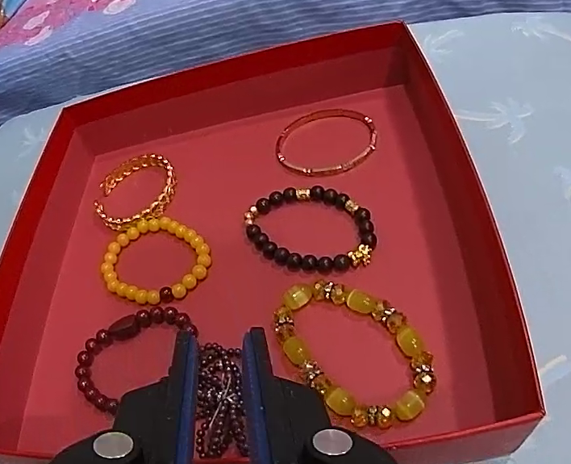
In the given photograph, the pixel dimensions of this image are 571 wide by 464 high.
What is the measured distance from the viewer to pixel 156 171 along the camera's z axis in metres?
0.327

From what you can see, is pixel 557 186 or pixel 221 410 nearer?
pixel 221 410

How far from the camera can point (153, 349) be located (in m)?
0.240

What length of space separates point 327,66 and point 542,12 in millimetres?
217

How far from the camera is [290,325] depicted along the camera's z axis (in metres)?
0.225

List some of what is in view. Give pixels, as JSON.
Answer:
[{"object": "thin rose-gold bangle", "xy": [326, 141]}, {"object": "dark red bead bracelet", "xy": [127, 353]}, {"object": "gold chain bangle", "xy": [136, 190]}, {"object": "orange bead bracelet", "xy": [156, 260]}, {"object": "chunky yellow bead bracelet", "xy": [354, 366]}, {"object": "black bead bracelet", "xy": [310, 232]}]

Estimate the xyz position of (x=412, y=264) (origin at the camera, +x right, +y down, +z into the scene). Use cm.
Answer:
(6.1, 1.5, 23.5)

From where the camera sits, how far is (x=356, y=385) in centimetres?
20.5

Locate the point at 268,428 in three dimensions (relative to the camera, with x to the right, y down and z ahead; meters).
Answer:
(-0.002, 0.035, 0.085)

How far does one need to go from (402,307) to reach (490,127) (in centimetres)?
12.9

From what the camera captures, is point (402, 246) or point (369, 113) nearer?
point (402, 246)

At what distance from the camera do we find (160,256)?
0.279 m

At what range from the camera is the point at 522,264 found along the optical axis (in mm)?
219

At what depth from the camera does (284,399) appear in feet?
0.306

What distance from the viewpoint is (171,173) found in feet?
1.011

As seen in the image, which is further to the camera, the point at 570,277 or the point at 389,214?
the point at 389,214

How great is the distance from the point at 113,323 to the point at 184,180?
0.353 ft

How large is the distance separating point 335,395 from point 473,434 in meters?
0.073
